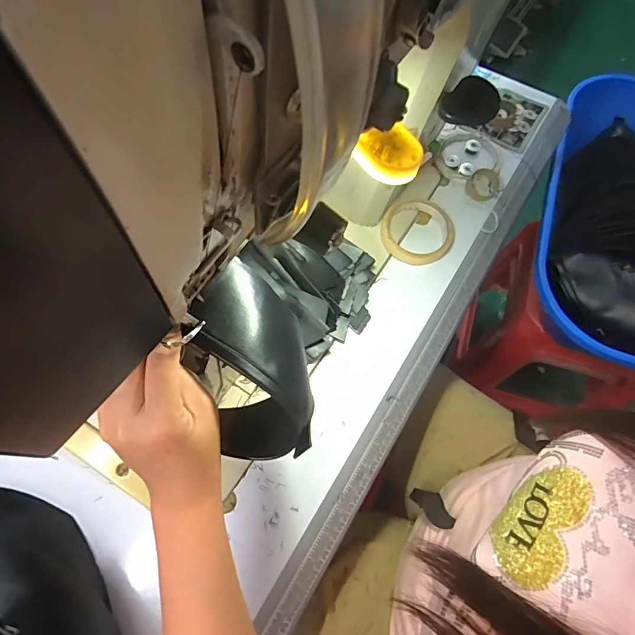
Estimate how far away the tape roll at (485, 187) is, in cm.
55.3
